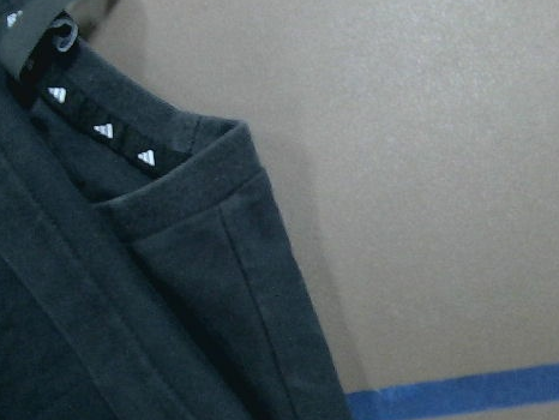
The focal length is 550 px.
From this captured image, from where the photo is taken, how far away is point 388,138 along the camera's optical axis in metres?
0.177

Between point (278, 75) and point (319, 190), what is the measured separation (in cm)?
4.2

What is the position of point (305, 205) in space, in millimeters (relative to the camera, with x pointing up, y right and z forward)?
(1, 8, 176)

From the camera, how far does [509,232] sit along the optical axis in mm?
167

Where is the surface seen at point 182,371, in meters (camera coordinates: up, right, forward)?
(-0.047, -0.028, 0.158)

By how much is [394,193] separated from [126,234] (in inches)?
3.28

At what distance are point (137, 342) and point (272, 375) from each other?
4.1 cm

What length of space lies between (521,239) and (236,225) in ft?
0.273

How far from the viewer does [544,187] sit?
0.553ft

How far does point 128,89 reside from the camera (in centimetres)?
18.0

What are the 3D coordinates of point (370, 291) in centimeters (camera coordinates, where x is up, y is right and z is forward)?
(-2.4, 2.7, 16.8)

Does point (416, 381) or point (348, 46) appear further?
point (348, 46)

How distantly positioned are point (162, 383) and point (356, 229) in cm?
7.4

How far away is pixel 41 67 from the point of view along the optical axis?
182 millimetres

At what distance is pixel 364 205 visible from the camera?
17.4 centimetres

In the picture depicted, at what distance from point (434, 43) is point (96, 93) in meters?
0.111

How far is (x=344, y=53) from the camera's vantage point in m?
0.185

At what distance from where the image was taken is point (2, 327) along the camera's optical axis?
0.563 ft

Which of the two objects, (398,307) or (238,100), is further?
(238,100)

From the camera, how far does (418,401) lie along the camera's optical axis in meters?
0.160
